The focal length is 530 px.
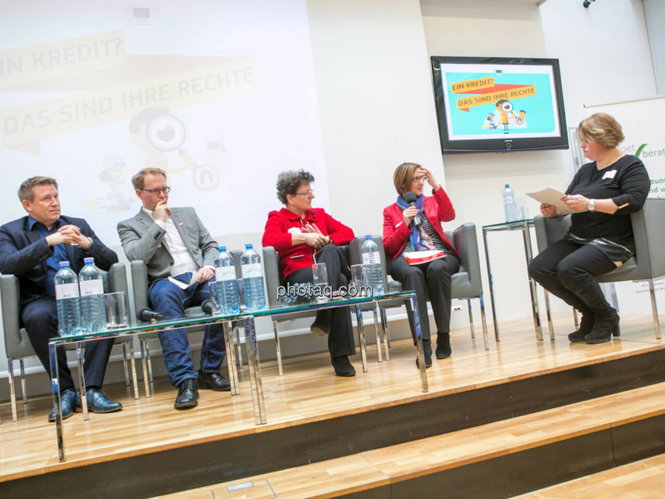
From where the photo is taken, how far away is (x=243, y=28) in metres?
3.70

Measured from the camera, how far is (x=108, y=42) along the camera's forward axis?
3395mm

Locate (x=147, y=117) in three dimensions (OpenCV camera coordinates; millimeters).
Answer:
(-1180, -842, 3416)

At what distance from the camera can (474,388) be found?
6.84 feet

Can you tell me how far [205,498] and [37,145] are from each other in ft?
8.16

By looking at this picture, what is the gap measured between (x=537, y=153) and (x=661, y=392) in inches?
106

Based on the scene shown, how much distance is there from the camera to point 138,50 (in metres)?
3.45

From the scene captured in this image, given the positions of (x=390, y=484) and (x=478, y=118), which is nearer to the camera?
(x=390, y=484)

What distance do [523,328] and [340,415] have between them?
2.21m

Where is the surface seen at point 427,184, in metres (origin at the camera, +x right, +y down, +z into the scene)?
(0.71, -0.48, 3.96)

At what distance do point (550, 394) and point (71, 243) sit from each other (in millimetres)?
2270

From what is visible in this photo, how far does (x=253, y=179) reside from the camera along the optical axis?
3598mm

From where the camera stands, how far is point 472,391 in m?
2.08

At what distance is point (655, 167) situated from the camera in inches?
177

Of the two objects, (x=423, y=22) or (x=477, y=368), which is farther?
(x=423, y=22)

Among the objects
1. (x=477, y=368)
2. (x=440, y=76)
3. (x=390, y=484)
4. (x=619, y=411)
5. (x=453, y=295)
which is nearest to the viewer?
(x=390, y=484)

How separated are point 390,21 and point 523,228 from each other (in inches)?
78.4

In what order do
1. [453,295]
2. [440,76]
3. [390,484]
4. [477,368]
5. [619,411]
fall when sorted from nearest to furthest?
[390,484]
[619,411]
[477,368]
[453,295]
[440,76]

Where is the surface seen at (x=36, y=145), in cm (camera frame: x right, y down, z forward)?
(-177, -62, 320)

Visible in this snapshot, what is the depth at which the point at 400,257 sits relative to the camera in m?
2.96

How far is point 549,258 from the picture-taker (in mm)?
2871

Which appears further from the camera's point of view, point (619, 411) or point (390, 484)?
point (619, 411)

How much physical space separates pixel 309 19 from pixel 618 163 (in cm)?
232
